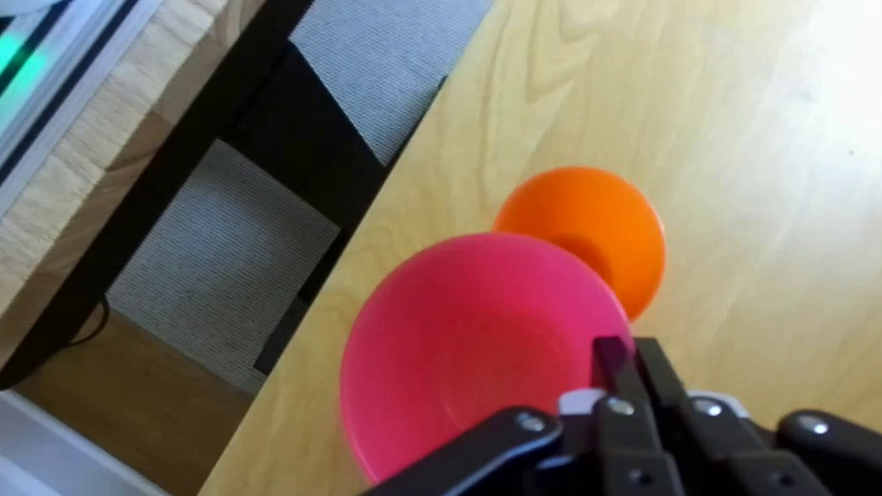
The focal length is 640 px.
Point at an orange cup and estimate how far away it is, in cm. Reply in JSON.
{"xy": [609, 217], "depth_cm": 31.8}
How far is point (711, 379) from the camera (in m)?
0.352
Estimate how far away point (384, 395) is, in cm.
17.7
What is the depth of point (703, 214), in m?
0.359
